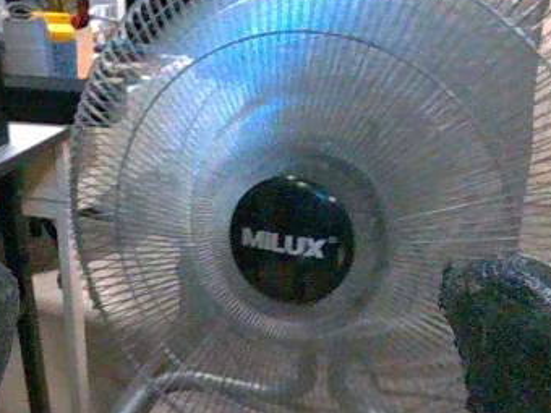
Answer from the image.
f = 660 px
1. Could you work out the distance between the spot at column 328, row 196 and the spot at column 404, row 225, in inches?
1.9 inches.
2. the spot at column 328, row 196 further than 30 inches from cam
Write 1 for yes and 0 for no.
0
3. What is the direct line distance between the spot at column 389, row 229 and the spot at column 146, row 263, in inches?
7.1 inches.
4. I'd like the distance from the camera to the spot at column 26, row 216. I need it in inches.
30.0 inches.
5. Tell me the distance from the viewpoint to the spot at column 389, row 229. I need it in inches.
15.8 inches.
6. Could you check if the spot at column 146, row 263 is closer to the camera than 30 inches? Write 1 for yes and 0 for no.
1
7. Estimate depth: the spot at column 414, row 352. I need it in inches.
17.2 inches.
